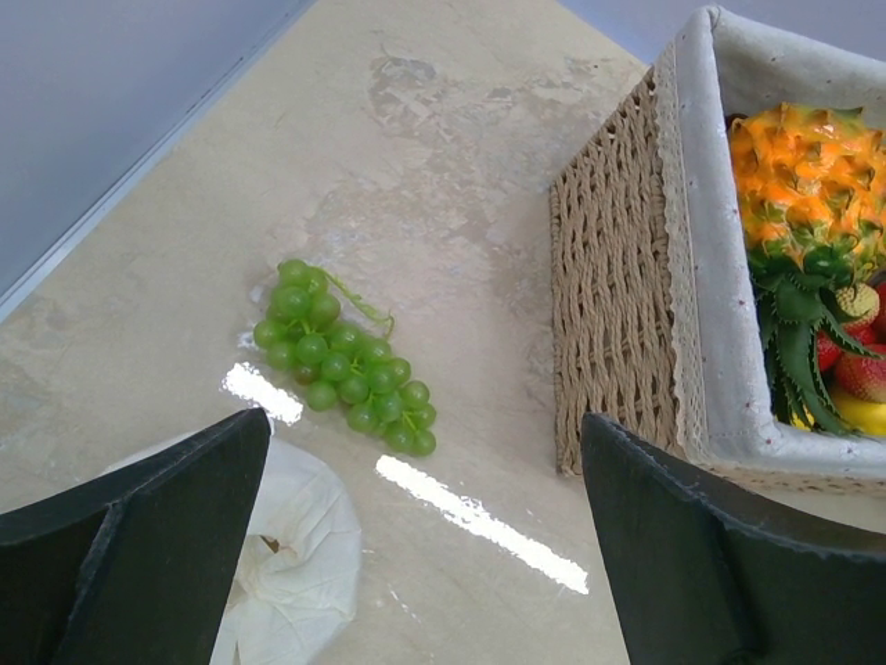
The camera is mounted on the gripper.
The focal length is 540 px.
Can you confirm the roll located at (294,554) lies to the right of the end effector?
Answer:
Nope.
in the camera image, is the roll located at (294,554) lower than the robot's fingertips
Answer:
Yep.
